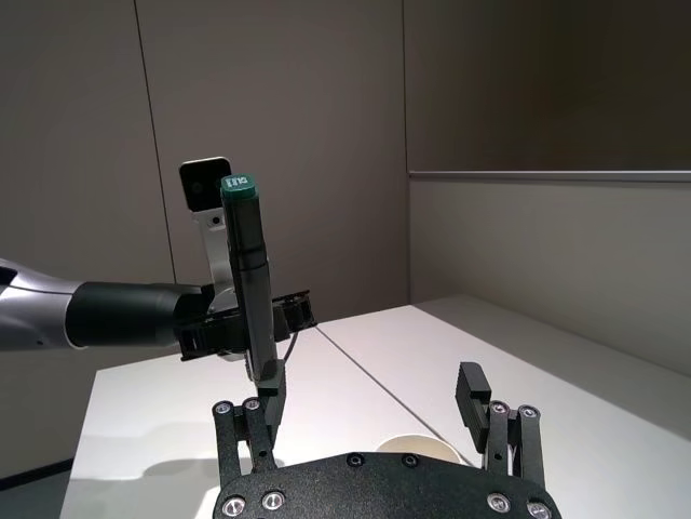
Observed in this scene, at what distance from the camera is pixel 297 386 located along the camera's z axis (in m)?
0.81

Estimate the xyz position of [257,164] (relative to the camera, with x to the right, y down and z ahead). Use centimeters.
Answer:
(-35.3, -37.3, 165.6)

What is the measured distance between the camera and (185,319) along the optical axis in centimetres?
45.2

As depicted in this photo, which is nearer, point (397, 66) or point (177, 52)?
point (177, 52)

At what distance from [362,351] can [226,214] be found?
2.614 feet

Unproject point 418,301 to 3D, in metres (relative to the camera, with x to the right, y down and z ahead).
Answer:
(0.268, 0.155, 1.614)

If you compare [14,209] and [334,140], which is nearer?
[14,209]

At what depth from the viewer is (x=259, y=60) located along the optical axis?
1.58m

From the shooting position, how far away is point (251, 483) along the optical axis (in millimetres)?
101

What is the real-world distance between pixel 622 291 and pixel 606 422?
13.02 inches

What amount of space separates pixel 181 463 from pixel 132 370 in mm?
360

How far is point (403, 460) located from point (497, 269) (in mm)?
1169

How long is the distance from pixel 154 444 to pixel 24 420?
44.06 inches

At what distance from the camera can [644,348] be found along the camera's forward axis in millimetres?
859

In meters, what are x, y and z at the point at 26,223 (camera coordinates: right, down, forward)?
(-1.052, -0.121, 1.374)

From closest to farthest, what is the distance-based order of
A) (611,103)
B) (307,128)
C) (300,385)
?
(300,385) < (307,128) < (611,103)

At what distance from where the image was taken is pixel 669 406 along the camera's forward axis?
706 mm

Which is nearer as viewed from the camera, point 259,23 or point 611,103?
point 259,23

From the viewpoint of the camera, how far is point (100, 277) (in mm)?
1502

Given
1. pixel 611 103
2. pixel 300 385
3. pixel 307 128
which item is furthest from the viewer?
pixel 611 103

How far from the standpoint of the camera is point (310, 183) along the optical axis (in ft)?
5.80

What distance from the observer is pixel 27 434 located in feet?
4.66

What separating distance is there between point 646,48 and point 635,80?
13.8cm
